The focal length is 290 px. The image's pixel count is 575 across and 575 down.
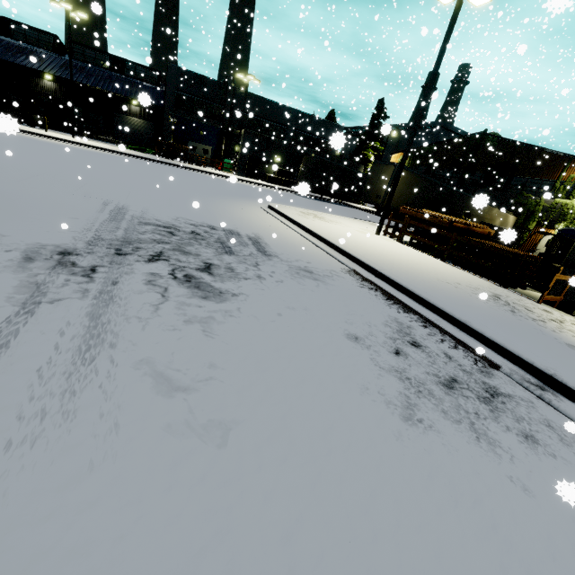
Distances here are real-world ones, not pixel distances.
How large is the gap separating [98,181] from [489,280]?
15.4 metres

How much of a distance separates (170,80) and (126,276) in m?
39.8

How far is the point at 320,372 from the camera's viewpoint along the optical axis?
3467 millimetres

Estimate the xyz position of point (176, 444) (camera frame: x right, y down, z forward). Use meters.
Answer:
(-0.86, 1.21, 2.23)

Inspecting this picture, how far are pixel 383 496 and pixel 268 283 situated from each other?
404cm

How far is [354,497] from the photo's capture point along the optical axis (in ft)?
7.11

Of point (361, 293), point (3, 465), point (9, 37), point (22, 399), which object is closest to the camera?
point (3, 465)

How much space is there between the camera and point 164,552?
162cm

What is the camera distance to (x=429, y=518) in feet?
7.06

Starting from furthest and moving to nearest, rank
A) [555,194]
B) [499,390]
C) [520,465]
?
[555,194], [499,390], [520,465]

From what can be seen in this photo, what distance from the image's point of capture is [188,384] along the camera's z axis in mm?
2809

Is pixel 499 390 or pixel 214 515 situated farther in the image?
pixel 499 390

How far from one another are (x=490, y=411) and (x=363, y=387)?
1.65m

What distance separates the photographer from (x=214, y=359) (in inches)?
127

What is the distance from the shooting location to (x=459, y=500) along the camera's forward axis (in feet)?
7.68

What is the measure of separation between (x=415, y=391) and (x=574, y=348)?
15.1 feet

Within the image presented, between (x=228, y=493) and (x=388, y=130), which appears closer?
(x=228, y=493)

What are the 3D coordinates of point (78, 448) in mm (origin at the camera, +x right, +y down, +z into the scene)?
(-1473, 1137, 2027)

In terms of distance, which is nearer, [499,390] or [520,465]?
[520,465]

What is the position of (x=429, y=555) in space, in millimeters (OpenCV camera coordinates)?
(955, 1798, 1928)

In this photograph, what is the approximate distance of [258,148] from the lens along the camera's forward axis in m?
33.6

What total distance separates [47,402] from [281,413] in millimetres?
1934

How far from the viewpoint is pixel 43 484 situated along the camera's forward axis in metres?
1.79
